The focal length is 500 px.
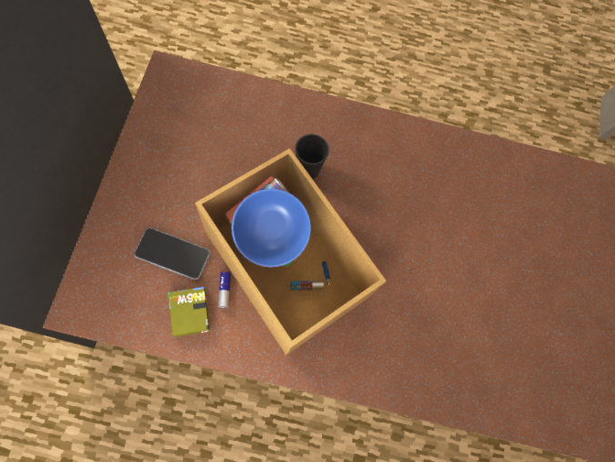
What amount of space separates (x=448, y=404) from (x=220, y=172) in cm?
66.6

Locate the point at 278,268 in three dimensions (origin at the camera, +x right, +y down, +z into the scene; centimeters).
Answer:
(-5.9, 7.6, 102.4)

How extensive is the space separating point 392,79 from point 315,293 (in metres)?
1.285

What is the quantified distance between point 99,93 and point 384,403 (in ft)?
3.167

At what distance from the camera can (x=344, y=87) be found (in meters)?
1.983

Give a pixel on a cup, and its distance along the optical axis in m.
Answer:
(312, 153), 1.077 m

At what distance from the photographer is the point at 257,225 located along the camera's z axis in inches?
36.01

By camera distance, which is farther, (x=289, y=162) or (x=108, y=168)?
(x=108, y=168)

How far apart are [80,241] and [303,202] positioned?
1.493 ft

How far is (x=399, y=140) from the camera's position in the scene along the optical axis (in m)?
1.143

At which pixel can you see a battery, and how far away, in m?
[224, 290], 0.984 m

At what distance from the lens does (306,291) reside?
1.014 meters

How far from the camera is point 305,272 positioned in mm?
1026

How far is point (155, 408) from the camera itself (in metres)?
1.564

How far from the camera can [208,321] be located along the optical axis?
0.965 m

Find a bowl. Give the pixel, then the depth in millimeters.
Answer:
[271, 227], 917 millimeters

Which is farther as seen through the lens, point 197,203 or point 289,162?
point 289,162

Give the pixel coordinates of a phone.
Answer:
[172,253]

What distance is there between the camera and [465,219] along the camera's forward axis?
1096 mm

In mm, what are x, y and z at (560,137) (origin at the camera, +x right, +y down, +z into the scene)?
(1017, -377, 1996)

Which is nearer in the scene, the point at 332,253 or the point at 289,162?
the point at 289,162
